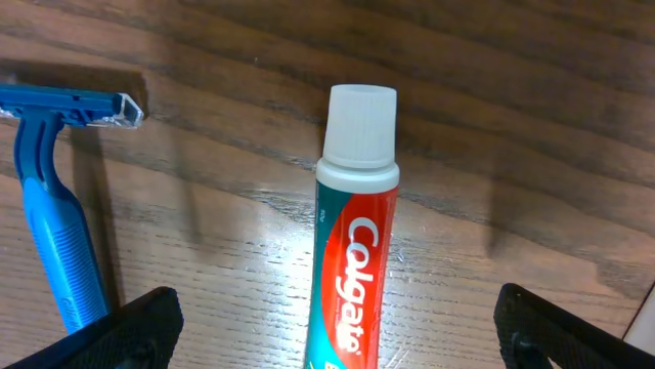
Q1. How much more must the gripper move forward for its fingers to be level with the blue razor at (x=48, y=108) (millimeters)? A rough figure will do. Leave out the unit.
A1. 14

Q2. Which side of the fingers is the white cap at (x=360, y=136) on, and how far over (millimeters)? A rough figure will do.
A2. right: 8

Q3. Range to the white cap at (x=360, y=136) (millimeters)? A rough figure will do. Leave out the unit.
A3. 78

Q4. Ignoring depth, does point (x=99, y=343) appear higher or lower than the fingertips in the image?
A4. lower

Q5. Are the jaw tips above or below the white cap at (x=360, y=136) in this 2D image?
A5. below

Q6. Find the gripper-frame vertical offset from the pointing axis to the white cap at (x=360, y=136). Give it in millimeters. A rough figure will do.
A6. up: 48

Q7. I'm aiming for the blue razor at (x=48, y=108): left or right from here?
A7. left

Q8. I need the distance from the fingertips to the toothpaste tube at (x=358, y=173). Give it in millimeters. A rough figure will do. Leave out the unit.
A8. 41

